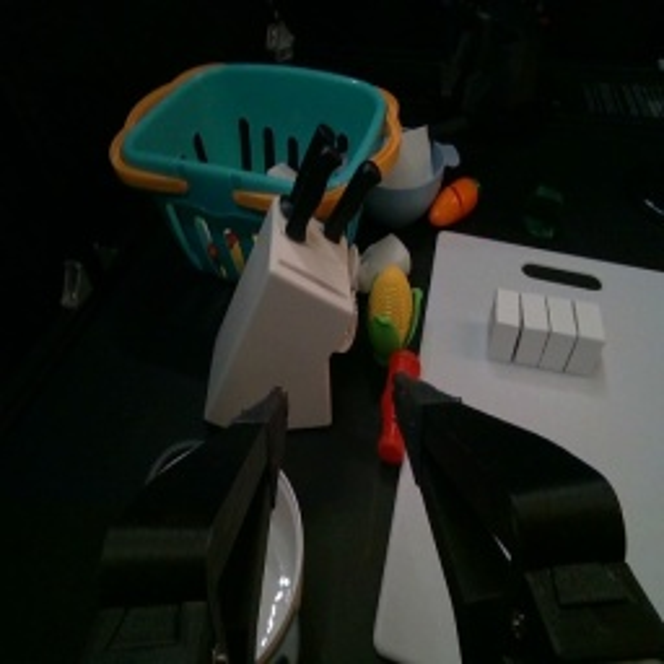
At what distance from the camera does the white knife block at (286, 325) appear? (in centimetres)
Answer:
28.3
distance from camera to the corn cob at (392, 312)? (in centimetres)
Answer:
34.6
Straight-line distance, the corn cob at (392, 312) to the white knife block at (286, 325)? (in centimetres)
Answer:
10.6
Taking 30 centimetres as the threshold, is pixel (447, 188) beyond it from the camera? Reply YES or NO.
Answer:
YES.
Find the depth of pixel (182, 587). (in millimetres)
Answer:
70
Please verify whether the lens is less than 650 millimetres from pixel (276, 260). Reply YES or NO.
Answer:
YES.
